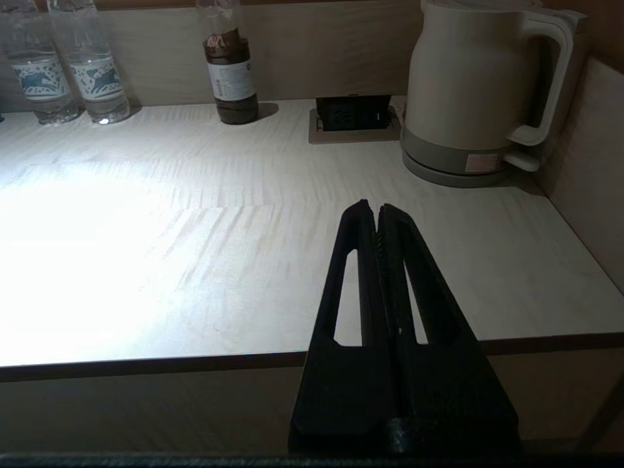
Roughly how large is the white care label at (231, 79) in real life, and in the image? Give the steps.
Physical size ≈ 5.9 cm
Edges: (212, 83), (251, 76)
Size in pixels = √((251 − 212)² + (83 − 76)²) = 40 px
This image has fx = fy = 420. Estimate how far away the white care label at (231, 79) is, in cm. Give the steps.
Distance from the camera = focal length × physical size ÷ size in pixels = 420 × 5.9 ÷ 40 = 62.0 cm
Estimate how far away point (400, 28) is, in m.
0.665
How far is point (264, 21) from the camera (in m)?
0.650
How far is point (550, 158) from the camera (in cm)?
45.7
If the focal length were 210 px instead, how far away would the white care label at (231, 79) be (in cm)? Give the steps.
Distance from the camera = focal length × physical size ÷ size in pixels = 210 × 5.9 ÷ 40 = 31.0 cm
